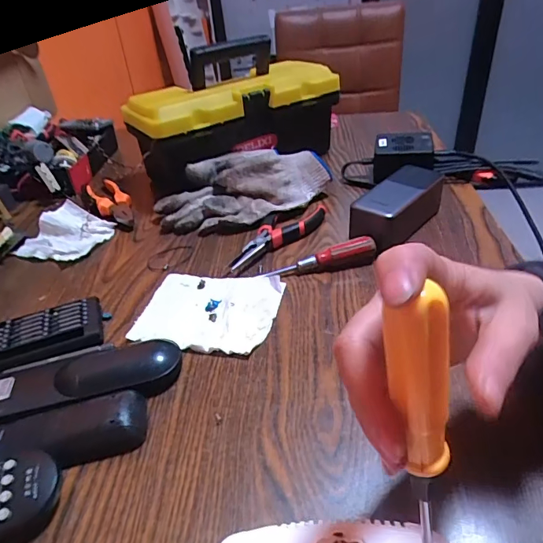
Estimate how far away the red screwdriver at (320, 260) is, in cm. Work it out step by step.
Edges: (259, 274), (373, 240)
Actual size across the view ~ 12.3 cm
Apparent size = sqrt((373 - 259)**2 + (274 - 240)**2) = 119 px
Focal length ~ 440 px
Distance = focal length * actual size / apparent size = 440 * 12.3 / 119 = 45.5 cm
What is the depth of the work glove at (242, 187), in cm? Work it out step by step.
Edges: (154, 205), (331, 175)
Actual size across the view ~ 23.2 cm
Apparent size = sqrt((331 - 154)**2 + (205 - 175)**2) = 180 px
Distance = focal length * actual size / apparent size = 440 * 23.2 / 180 = 56.7 cm
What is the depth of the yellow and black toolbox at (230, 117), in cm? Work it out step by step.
Edges: (128, 130), (339, 75)
Actual size across the view ~ 31.1 cm
Apparent size = sqrt((339 - 128)**2 + (130 - 75)**2) = 218 px
Distance = focal length * actual size / apparent size = 440 * 31.1 / 218 = 62.8 cm
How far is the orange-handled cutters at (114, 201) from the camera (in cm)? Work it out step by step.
Edges: (104, 179), (132, 227)
Actual size across the view ~ 7.6 cm
Apparent size = sqrt((132 - 104)**2 + (227 - 179)**2) = 56 px
Distance = focal length * actual size / apparent size = 440 * 7.6 / 56 = 59.7 cm
